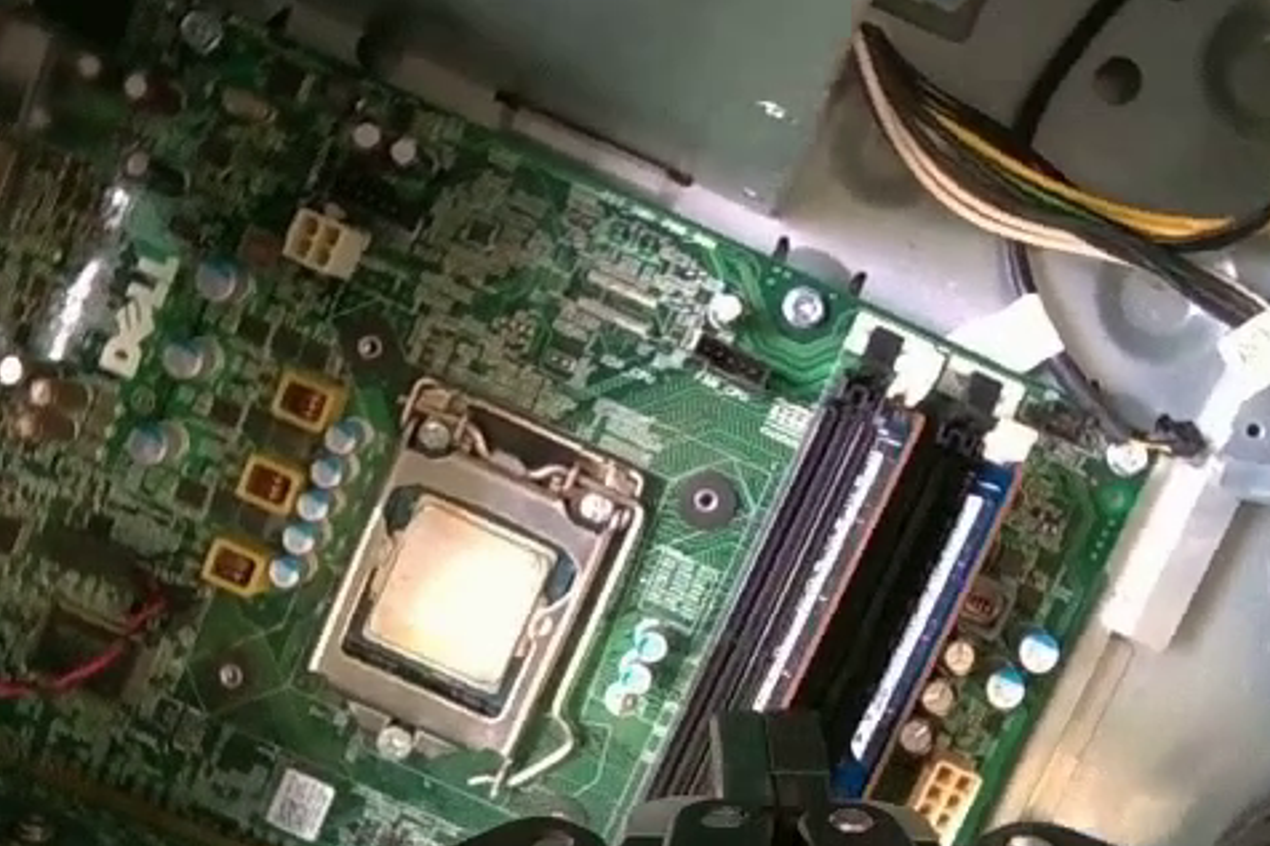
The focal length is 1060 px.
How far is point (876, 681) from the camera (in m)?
0.197
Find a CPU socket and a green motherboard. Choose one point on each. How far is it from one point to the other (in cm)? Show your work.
CPU socket: at (500, 543), depth ≈ 21.1 cm
Green motherboard: at (268, 284), depth ≈ 21.3 cm
Gap across the image ≈ 7.1 cm
Depth gap = 21.3 − 21.1 = 0.2 cm
Distance = √(gap across the image² + depth gap²) = √(7.1² + 0.2²) = 7.1 cm
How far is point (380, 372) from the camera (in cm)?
21.4
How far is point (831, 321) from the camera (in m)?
0.213
